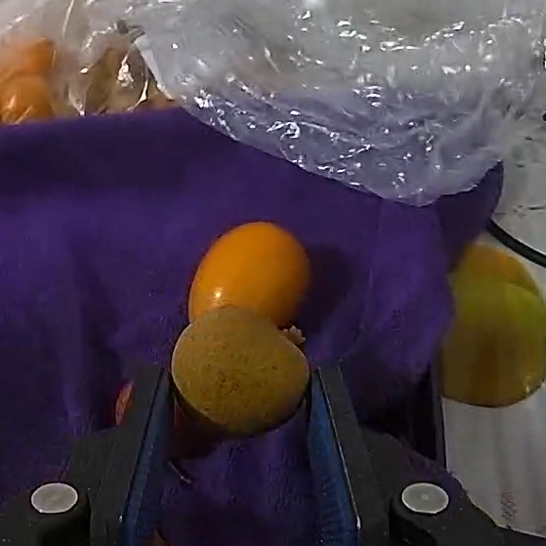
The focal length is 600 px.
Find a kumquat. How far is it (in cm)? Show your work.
Location: (250, 273)
Edges: (197, 268), (309, 278)
Size in the image = sqrt((309 - 197)^2 + (278 - 268)^2) = 112 px
Physical size ≈ 3.3 cm
Distance = focal length * physical size / size in the image = 600 * 3.3 / 112 = 17.7 cm
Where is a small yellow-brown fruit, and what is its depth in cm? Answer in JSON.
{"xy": [240, 370], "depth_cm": 10.9}
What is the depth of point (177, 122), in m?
0.225
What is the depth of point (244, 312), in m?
0.120
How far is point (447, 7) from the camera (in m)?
0.195
